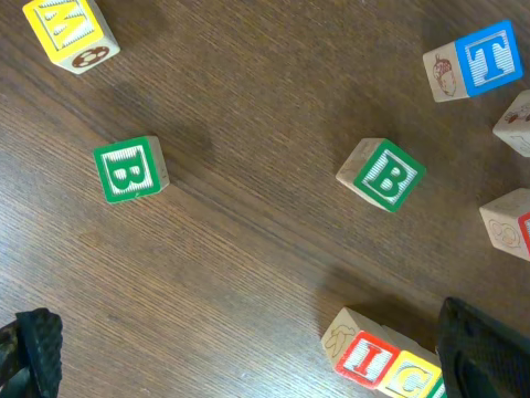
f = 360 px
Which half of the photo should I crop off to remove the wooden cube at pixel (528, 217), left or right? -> right
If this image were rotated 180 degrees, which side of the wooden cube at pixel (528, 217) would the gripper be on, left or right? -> right
